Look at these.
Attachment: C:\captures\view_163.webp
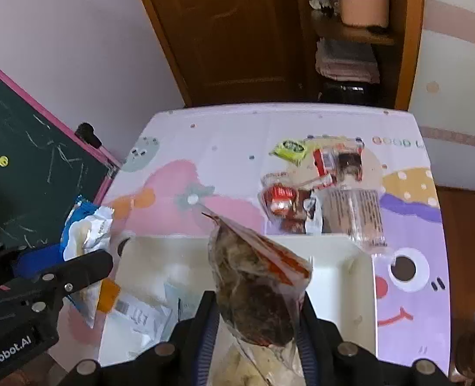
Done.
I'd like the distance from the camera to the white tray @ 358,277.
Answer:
29.1 centimetres
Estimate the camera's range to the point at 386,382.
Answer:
5.5 centimetres
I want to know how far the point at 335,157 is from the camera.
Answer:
45.6 centimetres
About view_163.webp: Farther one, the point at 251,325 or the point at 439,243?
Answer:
the point at 439,243
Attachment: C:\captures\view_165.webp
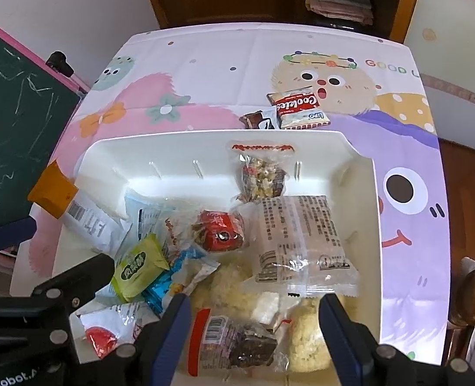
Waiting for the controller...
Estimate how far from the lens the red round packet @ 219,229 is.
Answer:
25.1 centimetres
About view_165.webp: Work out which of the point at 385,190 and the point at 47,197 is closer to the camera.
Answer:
the point at 47,197
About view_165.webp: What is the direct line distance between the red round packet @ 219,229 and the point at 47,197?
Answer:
18.1 centimetres
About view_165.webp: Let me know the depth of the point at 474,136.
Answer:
92.5 centimetres
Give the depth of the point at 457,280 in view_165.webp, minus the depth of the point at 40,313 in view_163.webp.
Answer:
29.2 centimetres
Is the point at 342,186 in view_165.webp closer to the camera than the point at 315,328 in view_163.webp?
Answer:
no
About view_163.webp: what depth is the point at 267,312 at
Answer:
9.8 centimetres
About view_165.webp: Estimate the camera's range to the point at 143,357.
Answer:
7.0 centimetres
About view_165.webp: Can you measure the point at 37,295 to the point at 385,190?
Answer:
34.9 centimetres
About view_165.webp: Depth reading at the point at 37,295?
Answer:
8.3 centimetres
